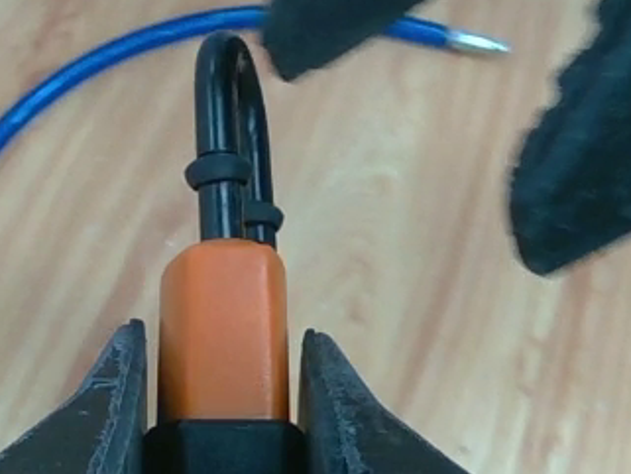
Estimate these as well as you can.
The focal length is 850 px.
Measured from the camera, the point at (85, 189) is 0.424m away.
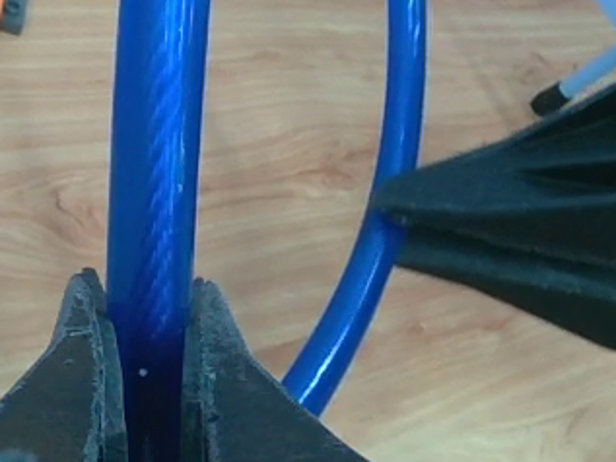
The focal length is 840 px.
Measured from the camera, the point at (197, 37) is 0.108m away.
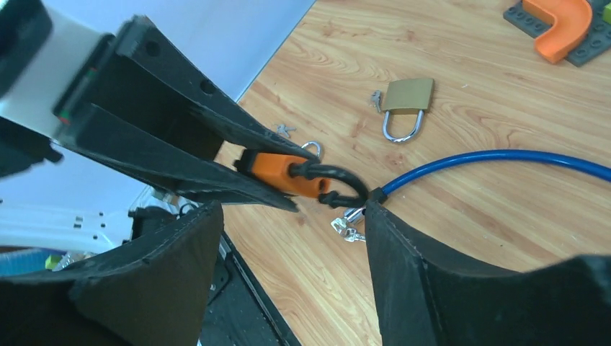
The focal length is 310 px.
Measured from the camera, the point at (35, 94) is 0.138m away.
